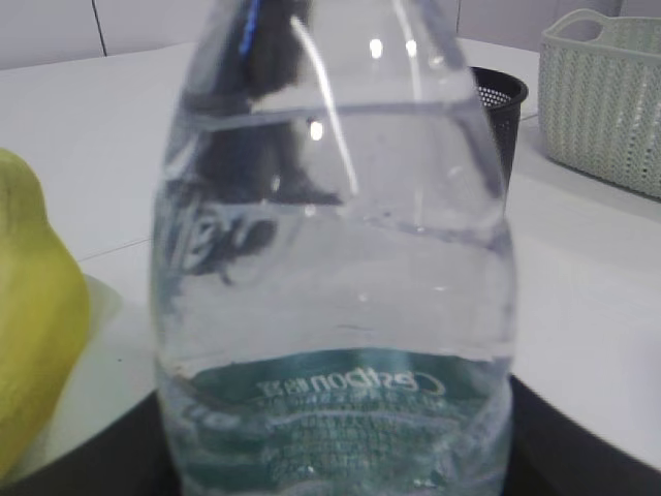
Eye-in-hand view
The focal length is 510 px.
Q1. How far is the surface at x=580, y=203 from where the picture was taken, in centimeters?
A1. 34.8

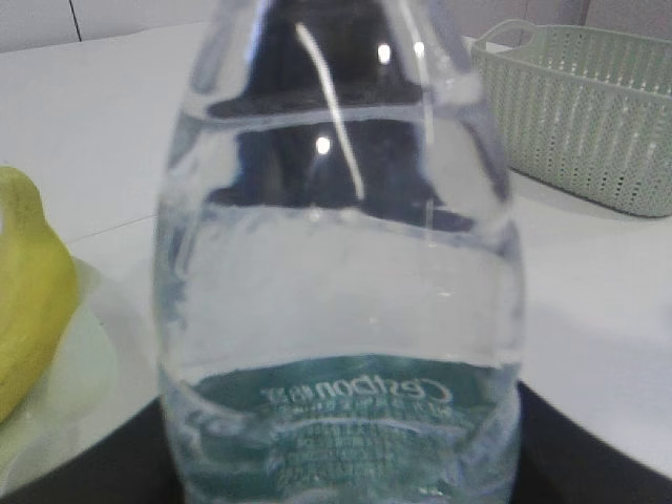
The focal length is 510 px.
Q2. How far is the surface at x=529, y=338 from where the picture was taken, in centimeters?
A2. 27.6

